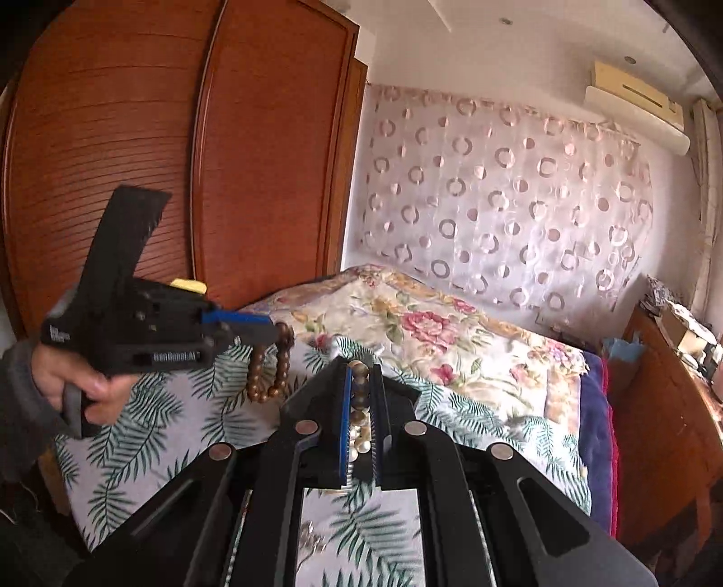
> Give me the range from the camera to the spot at pixel (143, 426). I need it in feet.
0.9ft
> From the viewpoint of this shot, is the spot at pixel (203, 120) under 0.98ft away?
no
> Say whether the spot at pixel (560, 185) sits closer to the lens than the spot at pixel (153, 371) does.
no
> Checking: how far is the spot at pixel (455, 88) from my camera right now, in feet?
5.0ft
> the depth at the spot at pixel (499, 184), in feet?
5.4ft
